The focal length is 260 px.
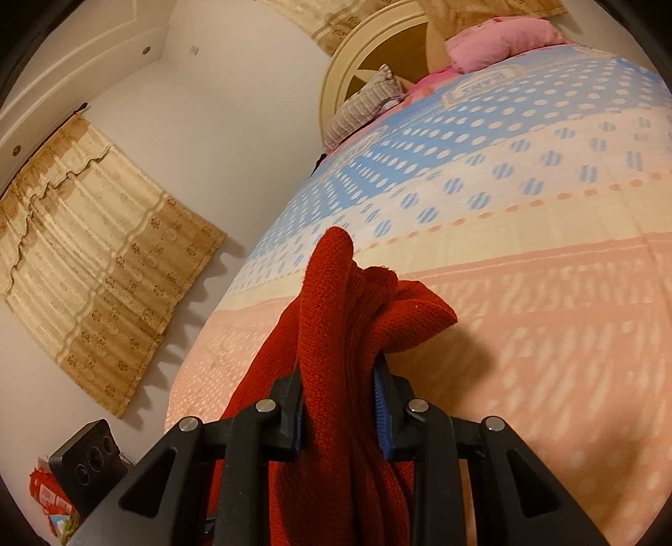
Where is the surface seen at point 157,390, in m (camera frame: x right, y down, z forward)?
(-1.231, 0.695, 1.343)

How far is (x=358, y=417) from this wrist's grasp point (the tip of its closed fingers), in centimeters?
4.4

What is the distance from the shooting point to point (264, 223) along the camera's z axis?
200.4cm

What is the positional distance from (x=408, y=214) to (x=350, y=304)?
0.27 meters

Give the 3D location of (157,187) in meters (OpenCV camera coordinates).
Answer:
(-1.286, -0.721, 1.405)

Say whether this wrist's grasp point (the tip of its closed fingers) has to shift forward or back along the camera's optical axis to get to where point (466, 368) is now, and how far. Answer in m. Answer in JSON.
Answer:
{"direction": "forward", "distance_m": 0.029}

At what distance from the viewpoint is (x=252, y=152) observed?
1.98 meters

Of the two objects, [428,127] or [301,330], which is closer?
[301,330]

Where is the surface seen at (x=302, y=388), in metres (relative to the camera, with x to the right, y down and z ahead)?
(-0.013, 0.035, 0.085)

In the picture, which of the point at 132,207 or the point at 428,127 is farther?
the point at 132,207

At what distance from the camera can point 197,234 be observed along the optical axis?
1.61 m

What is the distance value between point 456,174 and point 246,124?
233.4 centimetres

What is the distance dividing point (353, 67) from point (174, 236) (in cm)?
164.0

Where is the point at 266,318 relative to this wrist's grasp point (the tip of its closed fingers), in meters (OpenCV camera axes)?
(-0.136, 0.021, 0.347)

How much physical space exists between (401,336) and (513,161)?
11.38 inches

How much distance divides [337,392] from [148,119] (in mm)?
2501

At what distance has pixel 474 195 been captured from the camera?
26.1 centimetres

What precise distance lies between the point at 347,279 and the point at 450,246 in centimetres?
18.5

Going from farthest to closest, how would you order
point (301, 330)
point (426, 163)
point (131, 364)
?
point (131, 364) → point (426, 163) → point (301, 330)

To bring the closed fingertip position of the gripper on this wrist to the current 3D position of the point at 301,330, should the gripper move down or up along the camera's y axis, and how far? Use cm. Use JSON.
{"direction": "up", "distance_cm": 2.1}

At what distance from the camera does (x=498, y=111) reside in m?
0.33

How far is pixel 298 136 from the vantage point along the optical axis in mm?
1867

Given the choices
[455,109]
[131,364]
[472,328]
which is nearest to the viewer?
[472,328]

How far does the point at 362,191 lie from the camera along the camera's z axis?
1.773 feet

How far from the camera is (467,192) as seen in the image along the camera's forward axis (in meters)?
0.27

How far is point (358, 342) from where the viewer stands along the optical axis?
3.98 inches

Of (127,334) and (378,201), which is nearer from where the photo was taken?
(378,201)
